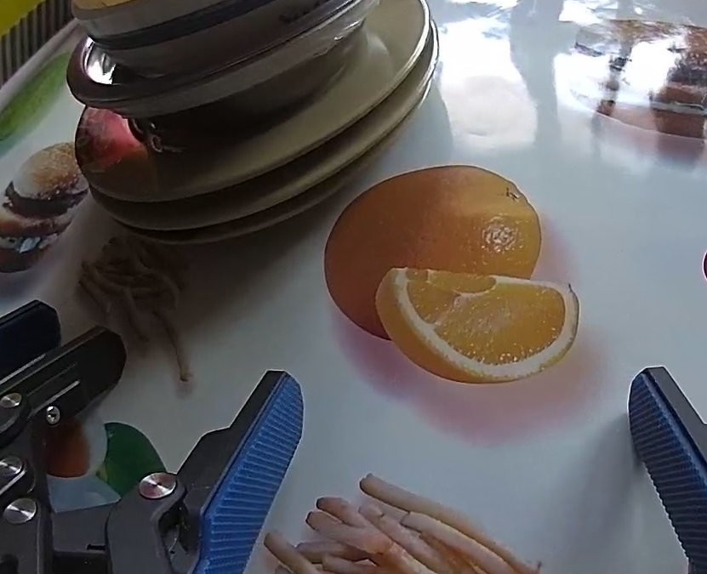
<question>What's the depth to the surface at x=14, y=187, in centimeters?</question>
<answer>25.4 centimeters</answer>
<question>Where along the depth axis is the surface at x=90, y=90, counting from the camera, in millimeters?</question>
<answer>148 millimeters</answer>
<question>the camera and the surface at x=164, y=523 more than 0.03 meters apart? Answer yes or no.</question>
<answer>yes</answer>
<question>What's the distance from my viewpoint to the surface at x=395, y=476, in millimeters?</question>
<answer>122 millimeters</answer>
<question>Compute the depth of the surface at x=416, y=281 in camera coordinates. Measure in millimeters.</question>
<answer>149 millimeters</answer>
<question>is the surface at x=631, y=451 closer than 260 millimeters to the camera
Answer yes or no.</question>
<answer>yes</answer>
